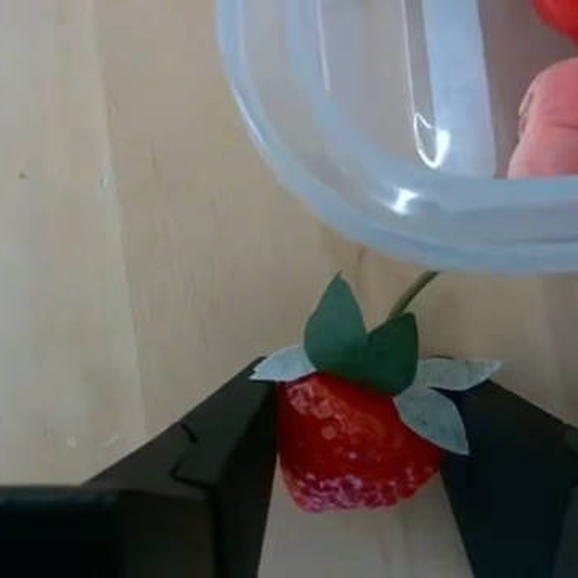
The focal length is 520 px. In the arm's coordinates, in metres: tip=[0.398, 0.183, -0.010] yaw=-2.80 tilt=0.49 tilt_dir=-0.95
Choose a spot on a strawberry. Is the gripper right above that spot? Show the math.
Strawberry: pixel (357, 434)
Spot straight below the gripper: (363, 384)
Error right in the image ≈ 0.001 m
Error up in the image ≈ -0.007 m
Image right, in the arm's axes = (cos(yaw), sin(yaw)) = (cos(-2.80), sin(-2.80)) = (-0.942, -0.335)
Image up, in the arm's axes = (-sin(yaw), cos(yaw)) = (0.335, -0.942)
Move = error right × image right + error up × image up = 0.001 × (-0.942, -0.335) + (-0.007) × (0.335, -0.942) = (-0.003, 0.006) m
Target = tip + move = (0.398, 0.183) + (-0.003, 0.006) = (0.395, 0.189) m
Length of the move = √((-0.003)² + 0.006²) = 0.007 m
Lined up (within 0.02 m)? 0.007 < 0.02, so yes
